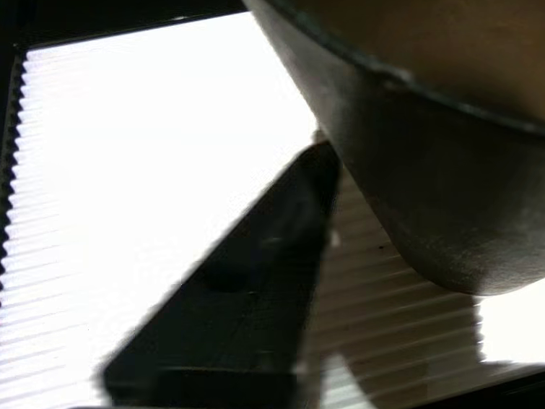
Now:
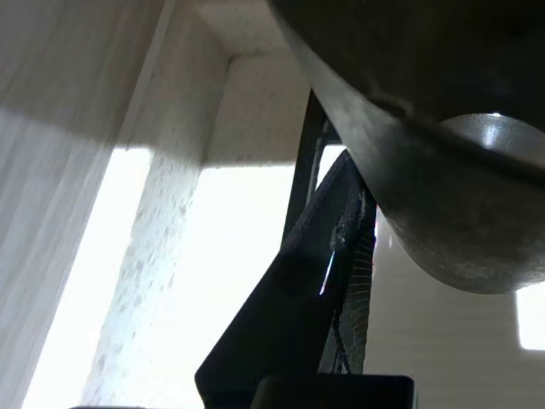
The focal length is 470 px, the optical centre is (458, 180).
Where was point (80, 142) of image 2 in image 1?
out of view
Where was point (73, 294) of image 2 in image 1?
out of view
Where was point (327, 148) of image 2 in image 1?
[24, 59]
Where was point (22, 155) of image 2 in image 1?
out of view
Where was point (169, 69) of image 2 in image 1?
out of view
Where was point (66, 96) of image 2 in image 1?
out of view
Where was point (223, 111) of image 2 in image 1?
out of view
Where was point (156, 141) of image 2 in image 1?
out of view
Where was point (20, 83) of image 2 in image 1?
out of view
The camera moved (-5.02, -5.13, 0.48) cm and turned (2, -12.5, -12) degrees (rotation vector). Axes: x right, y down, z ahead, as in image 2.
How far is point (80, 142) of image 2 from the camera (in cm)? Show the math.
In image 1: out of view, so can't triangulate
Depth ~ 20.7 cm
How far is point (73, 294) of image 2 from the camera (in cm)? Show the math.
In image 1: out of view, so can't triangulate
Depth ~ 19.8 cm
